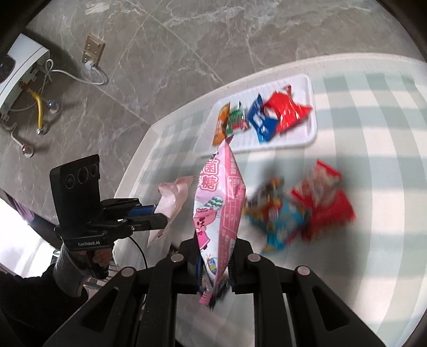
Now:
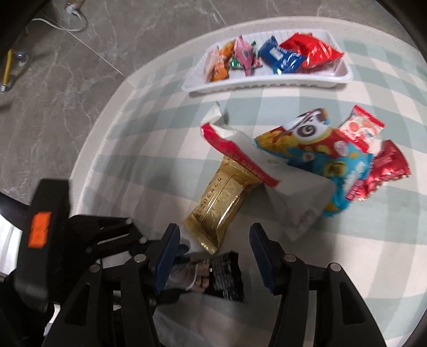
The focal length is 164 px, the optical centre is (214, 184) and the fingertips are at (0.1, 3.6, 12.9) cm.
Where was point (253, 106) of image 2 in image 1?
[241, 170]
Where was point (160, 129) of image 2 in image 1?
[180, 183]
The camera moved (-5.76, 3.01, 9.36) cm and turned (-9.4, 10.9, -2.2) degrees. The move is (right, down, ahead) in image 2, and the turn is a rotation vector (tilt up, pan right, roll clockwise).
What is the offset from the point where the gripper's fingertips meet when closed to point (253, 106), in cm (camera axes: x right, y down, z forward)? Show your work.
Same point in image 1: (241, 170)
Lens distortion: too large to triangulate
Estimated depth ≈ 19.8 cm
Right of the camera ≈ 5.2 cm
Down from the camera ≈ -10.4 cm
Offset = (right, down, depth) - fingertips = (5.2, -10.4, 19.8) - (0.1, 3.6, 12.9) = (5.1, -14.0, 6.9) cm
Would closing now pinch that exact spot? no
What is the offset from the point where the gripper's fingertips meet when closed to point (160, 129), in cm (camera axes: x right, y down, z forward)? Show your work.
Same point in image 1: (180, 183)
Lens distortion: too large to triangulate
Estimated depth ≈ 28.4 cm
Right of the camera ≈ -10.1 cm
Down from the camera ≈ -10.4 cm
Offset = (right, down, depth) - fingertips = (-10.1, -10.4, 28.4) - (0.1, 3.6, 12.9) = (-10.2, -14.0, 15.5) cm
Would closing now pinch that exact spot? no
